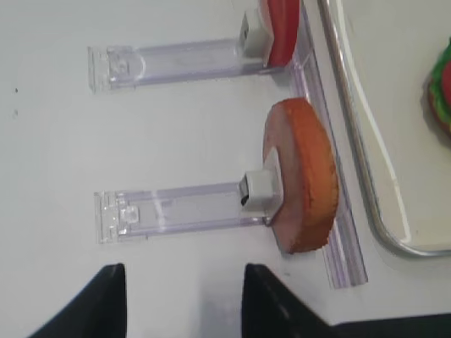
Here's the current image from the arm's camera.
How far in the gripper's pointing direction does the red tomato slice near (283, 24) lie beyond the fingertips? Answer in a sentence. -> The approach-axis offset between the TCP and the red tomato slice near (283, 24) is 20.5 centimeters.
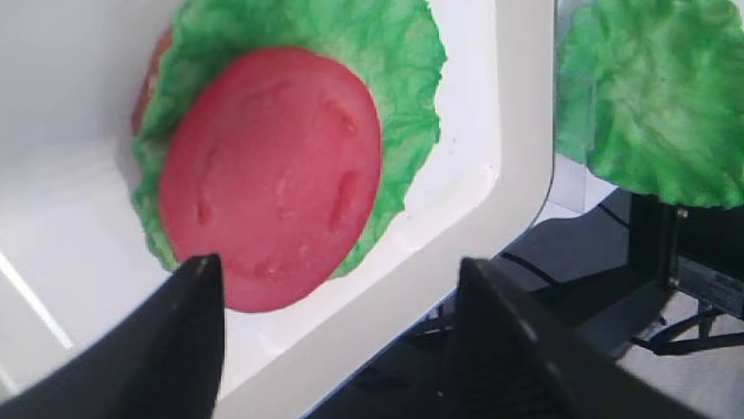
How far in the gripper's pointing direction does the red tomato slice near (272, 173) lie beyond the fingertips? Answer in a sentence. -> The approach-axis offset between the TCP and the red tomato slice near (272, 173) is 5.2 centimeters.
